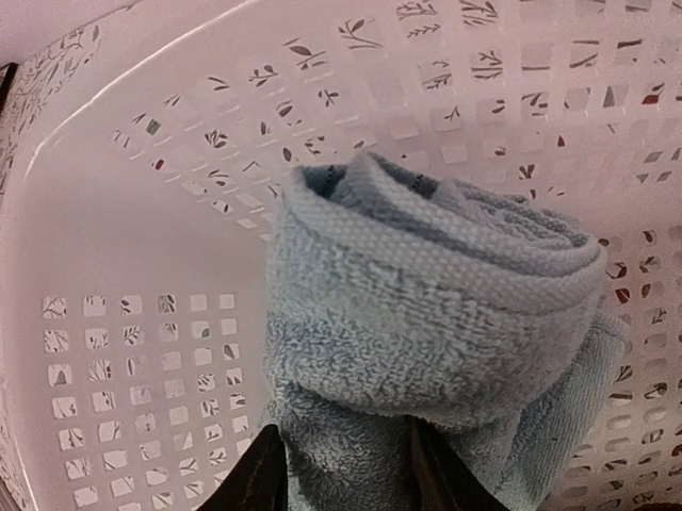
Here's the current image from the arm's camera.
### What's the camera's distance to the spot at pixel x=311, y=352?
7.7 cm.

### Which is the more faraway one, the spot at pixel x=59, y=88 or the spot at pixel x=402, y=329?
The spot at pixel x=59, y=88.

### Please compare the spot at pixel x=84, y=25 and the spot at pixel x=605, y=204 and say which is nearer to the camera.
The spot at pixel x=605, y=204.

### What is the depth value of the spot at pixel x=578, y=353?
9.5 cm.

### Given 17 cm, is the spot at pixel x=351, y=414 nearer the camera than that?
Yes.

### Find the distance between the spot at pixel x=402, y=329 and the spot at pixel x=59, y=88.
43.5 cm.

